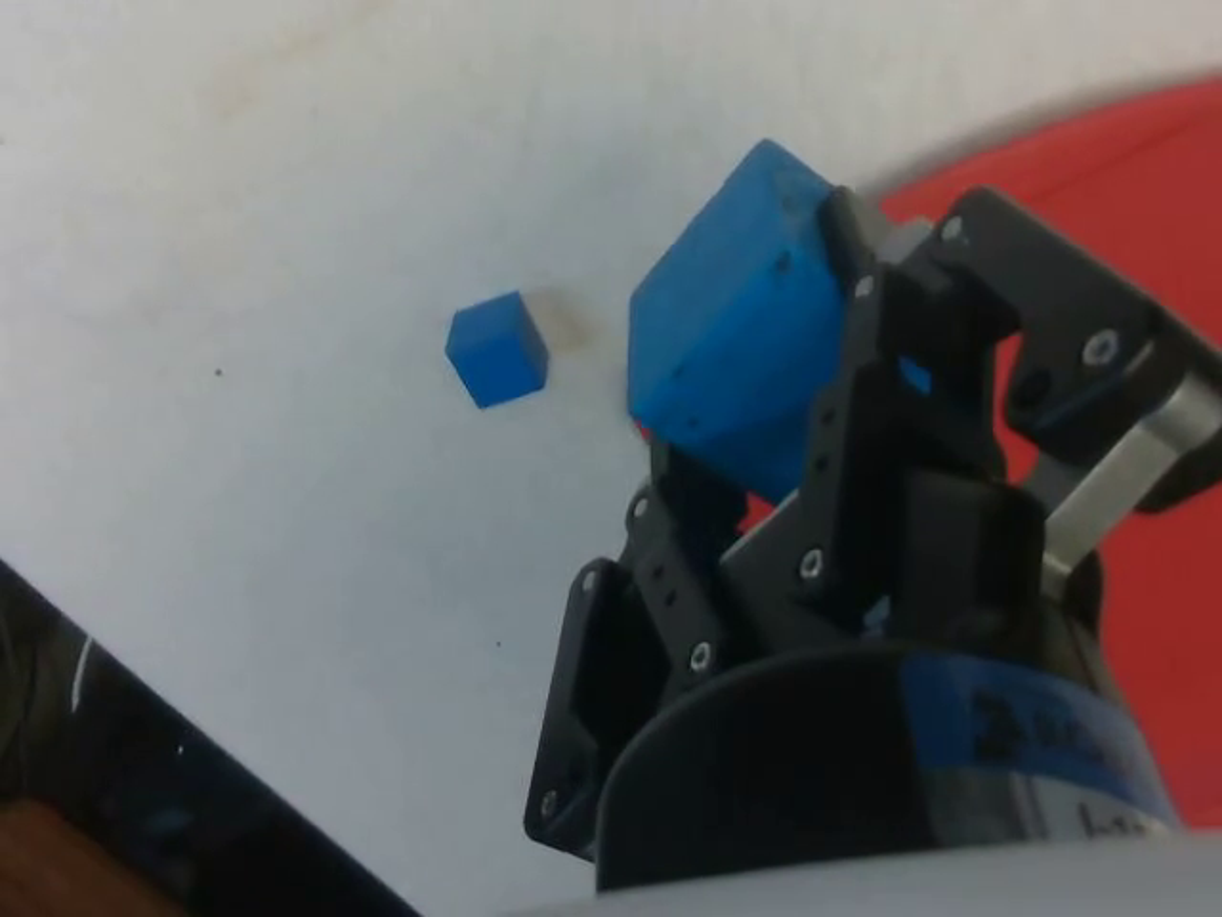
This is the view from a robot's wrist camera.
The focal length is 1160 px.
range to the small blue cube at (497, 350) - 432 mm
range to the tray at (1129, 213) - 411 mm
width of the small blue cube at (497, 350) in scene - 35 mm
